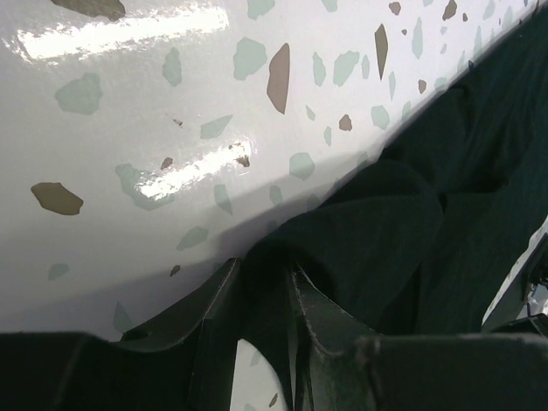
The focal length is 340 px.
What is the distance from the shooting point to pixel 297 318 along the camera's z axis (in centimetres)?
8.6

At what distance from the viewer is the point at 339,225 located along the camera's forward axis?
145 millimetres

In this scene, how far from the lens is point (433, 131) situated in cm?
20.9

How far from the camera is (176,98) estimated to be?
0.383 ft

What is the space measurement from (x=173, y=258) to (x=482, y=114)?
0.837 ft

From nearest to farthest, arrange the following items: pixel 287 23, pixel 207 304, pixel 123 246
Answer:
pixel 207 304 → pixel 123 246 → pixel 287 23

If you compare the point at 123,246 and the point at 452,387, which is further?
the point at 123,246

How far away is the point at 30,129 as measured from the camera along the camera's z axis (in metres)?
0.093

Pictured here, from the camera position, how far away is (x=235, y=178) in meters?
0.141

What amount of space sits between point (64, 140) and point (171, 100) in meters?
0.035

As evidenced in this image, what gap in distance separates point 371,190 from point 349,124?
0.036 m

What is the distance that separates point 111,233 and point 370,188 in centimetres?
12.4

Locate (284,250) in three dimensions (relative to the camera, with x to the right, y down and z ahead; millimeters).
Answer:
(4, 18, 136)

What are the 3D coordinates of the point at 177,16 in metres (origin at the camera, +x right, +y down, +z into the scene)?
(-0.031, -0.061, 0.110)

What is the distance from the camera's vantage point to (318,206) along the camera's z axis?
17.9 cm

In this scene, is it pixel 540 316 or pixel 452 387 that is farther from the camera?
pixel 540 316

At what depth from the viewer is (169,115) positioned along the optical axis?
0.383ft

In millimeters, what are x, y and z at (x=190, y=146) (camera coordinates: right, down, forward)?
(-30, -21, 125)

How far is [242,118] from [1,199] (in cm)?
8.2

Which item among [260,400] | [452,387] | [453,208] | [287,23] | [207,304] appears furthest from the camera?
[453,208]

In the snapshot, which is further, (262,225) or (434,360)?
(262,225)

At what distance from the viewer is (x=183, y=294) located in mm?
138

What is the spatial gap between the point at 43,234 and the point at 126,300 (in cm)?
3.7
